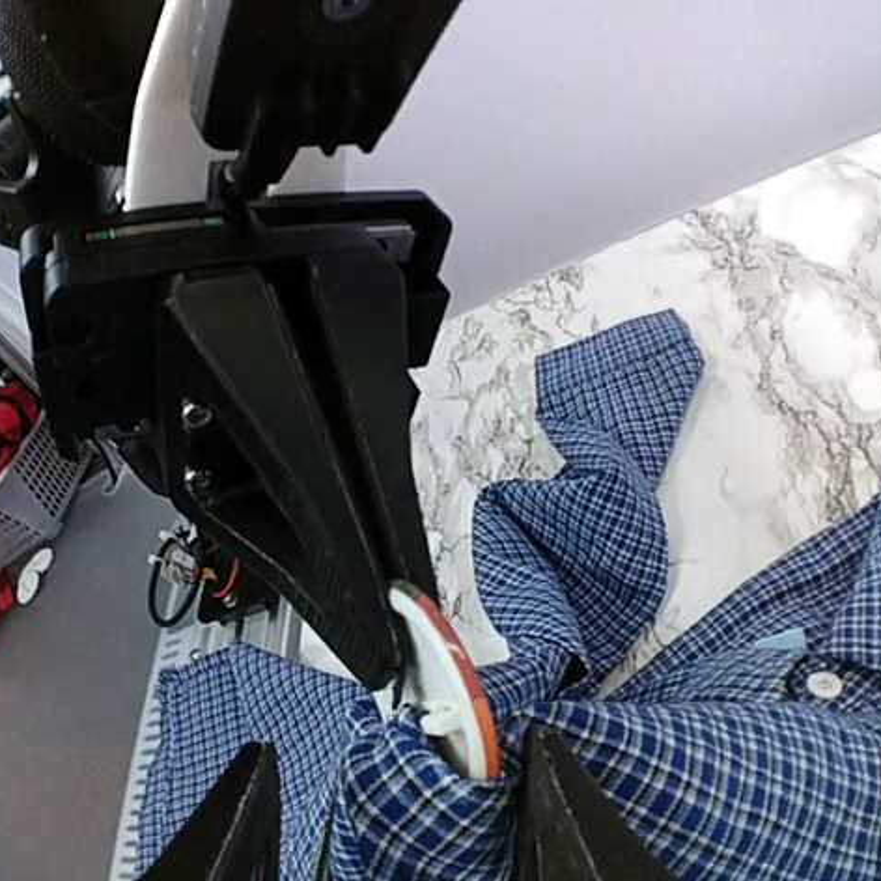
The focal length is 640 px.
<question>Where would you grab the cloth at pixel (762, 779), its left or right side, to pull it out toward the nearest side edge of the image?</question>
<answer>Right</answer>
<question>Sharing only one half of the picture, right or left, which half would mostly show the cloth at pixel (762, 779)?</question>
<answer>Right</answer>
